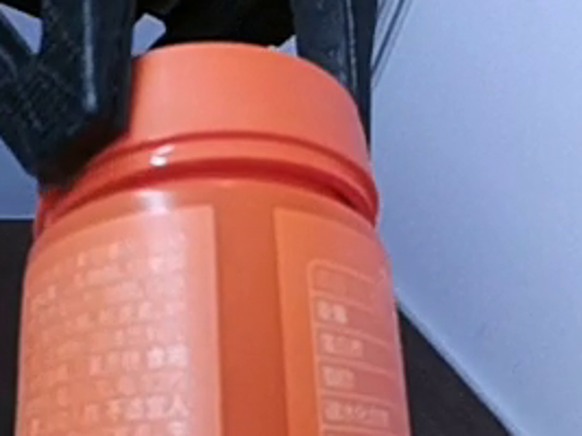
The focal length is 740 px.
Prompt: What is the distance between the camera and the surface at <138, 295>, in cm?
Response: 7.9cm.

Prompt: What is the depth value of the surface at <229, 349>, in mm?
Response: 76mm.

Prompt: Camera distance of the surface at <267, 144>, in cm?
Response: 8.9cm.

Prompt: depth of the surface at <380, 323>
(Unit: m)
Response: 0.090m.

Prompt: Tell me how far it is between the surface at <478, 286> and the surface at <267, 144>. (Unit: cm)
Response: 73.5cm.

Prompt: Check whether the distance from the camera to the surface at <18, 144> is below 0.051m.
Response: No.

